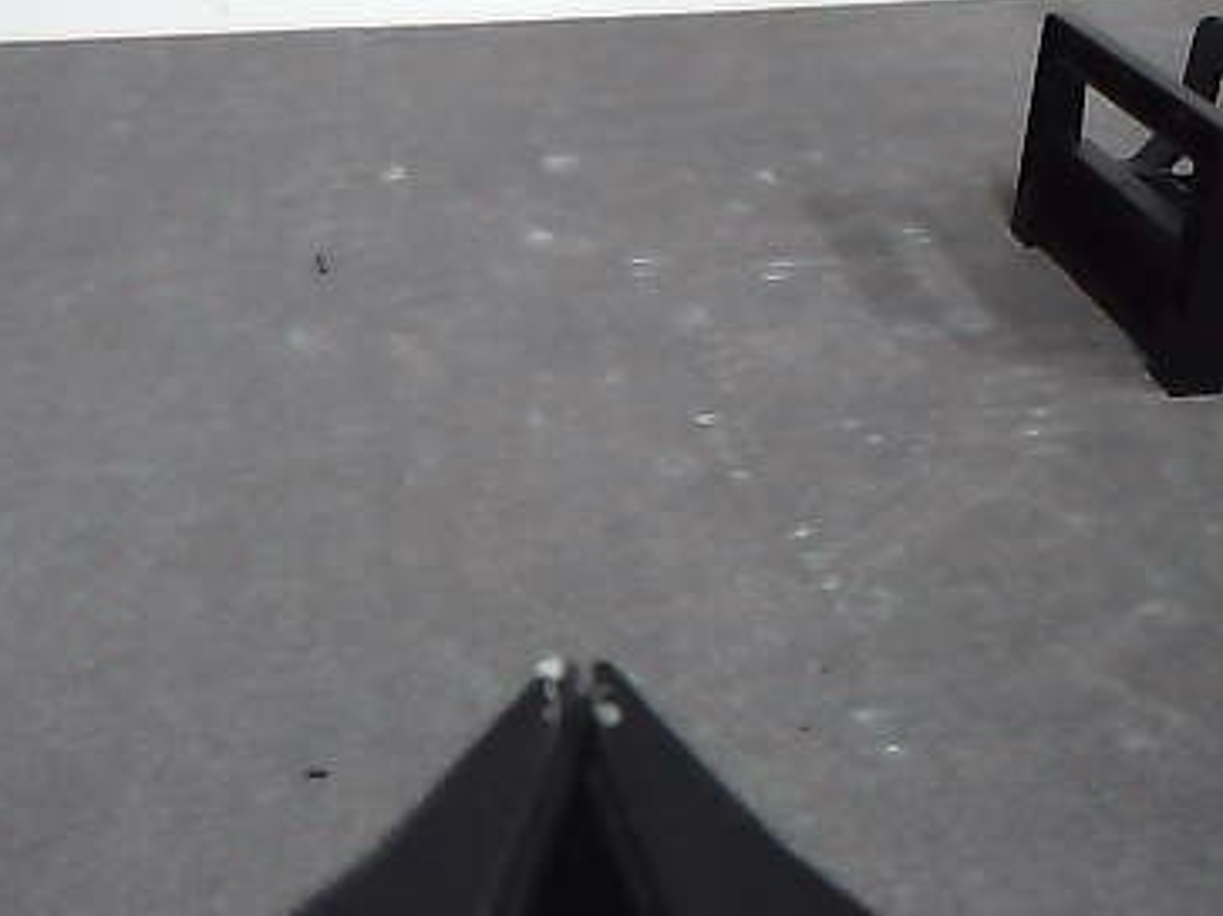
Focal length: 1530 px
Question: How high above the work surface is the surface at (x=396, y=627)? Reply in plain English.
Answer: It's 0.0 inches up.

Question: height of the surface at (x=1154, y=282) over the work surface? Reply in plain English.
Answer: It's 0.9 inches up.

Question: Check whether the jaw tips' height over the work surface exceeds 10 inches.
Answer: nope

